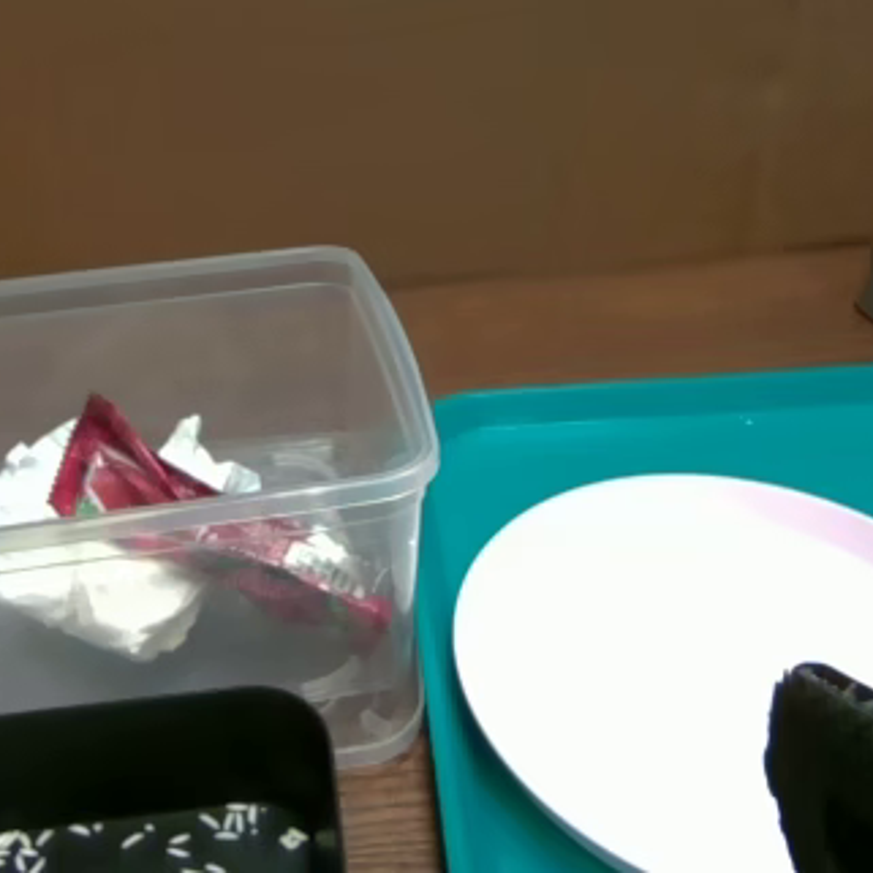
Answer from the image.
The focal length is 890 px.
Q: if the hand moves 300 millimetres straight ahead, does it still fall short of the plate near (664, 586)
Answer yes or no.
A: No.
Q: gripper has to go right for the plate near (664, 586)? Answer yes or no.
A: Yes.
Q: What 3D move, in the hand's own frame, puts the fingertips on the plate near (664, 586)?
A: Right 120 millimetres, down 144 millimetres, forward 197 millimetres.
